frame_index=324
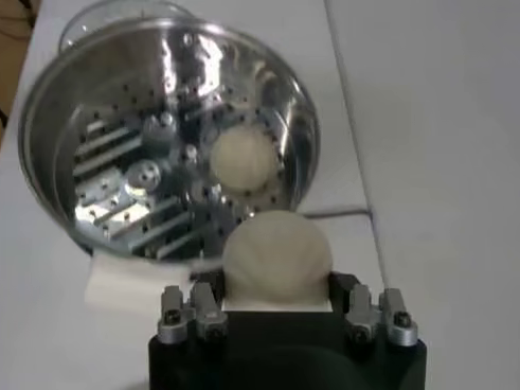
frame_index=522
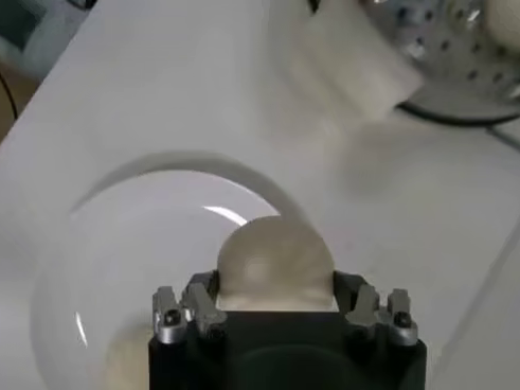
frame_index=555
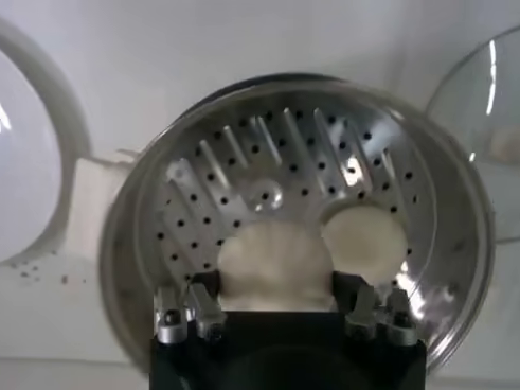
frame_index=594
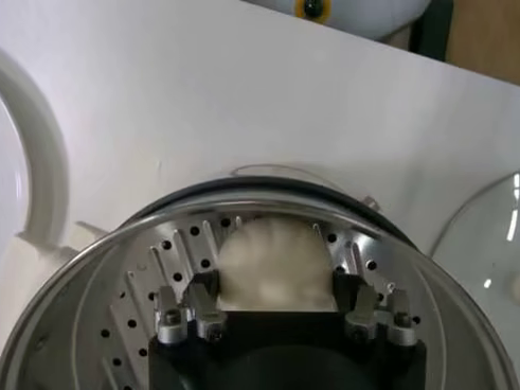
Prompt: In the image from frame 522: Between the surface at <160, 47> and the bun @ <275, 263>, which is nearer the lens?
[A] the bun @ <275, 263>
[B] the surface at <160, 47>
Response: A

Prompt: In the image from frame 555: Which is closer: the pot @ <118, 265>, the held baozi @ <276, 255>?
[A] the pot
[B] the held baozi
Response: B

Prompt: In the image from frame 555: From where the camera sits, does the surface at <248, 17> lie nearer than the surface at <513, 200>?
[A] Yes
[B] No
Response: A

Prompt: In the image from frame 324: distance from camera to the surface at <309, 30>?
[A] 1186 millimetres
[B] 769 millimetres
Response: B

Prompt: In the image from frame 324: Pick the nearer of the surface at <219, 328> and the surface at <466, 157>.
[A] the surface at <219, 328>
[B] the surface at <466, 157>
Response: A

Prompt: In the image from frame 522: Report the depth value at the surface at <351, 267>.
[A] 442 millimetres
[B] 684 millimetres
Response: A

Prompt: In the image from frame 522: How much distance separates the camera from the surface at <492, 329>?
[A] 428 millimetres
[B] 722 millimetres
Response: A

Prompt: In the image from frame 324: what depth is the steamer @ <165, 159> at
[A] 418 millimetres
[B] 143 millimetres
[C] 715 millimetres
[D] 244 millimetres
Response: A

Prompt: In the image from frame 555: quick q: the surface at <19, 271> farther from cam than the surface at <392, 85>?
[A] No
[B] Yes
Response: B

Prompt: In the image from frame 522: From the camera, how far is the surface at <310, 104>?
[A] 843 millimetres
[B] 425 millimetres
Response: B

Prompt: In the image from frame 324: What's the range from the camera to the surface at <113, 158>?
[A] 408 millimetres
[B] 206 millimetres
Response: A

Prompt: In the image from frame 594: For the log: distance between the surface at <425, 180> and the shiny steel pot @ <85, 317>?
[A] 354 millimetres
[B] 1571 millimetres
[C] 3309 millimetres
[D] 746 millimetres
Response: A

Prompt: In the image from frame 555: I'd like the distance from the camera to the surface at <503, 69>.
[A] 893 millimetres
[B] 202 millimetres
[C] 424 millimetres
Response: C

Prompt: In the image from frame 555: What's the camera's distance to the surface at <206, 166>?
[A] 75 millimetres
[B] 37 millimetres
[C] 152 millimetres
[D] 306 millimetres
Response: D

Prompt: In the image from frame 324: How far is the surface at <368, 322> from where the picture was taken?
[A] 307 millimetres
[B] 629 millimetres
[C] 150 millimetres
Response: C

